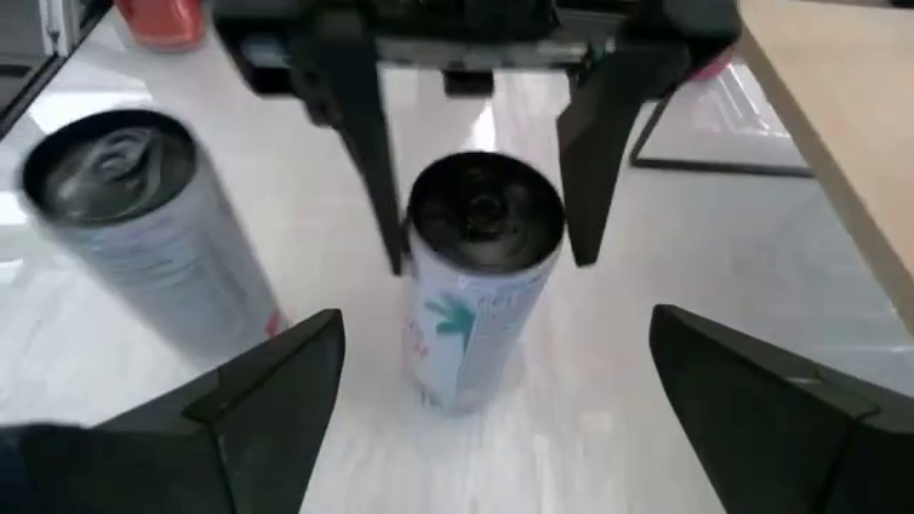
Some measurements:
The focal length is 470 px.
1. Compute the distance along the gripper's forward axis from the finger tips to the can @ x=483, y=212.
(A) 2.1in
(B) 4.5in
A
